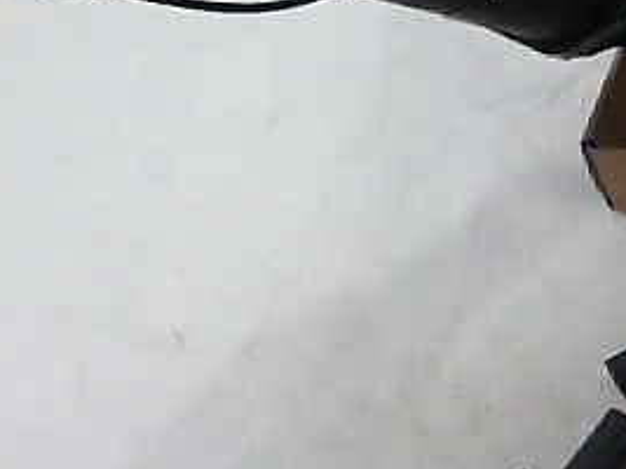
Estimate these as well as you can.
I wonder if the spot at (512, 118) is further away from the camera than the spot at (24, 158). no
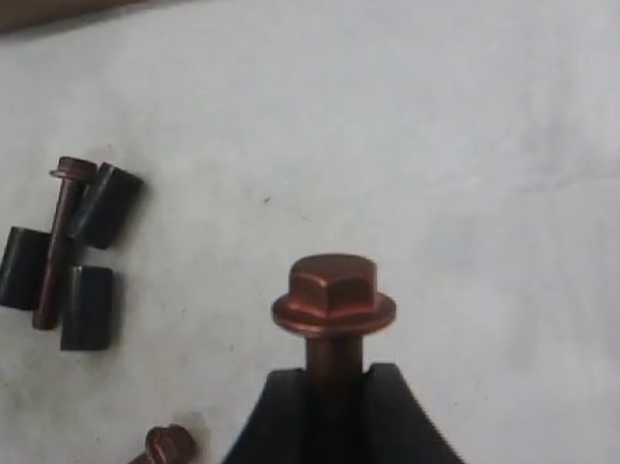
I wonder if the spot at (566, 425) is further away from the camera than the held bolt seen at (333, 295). yes
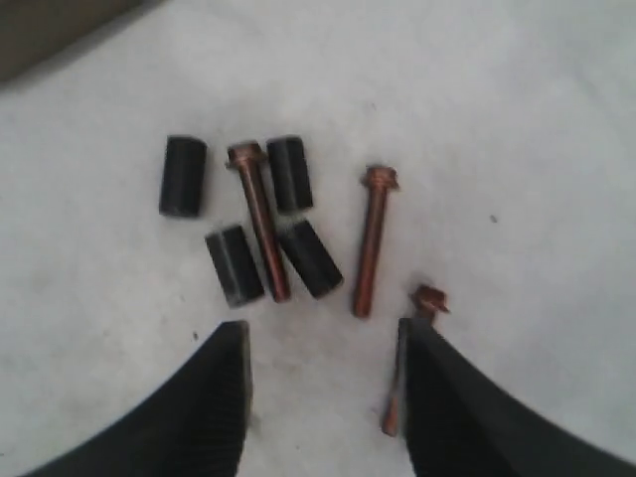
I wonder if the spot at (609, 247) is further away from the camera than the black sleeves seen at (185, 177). yes
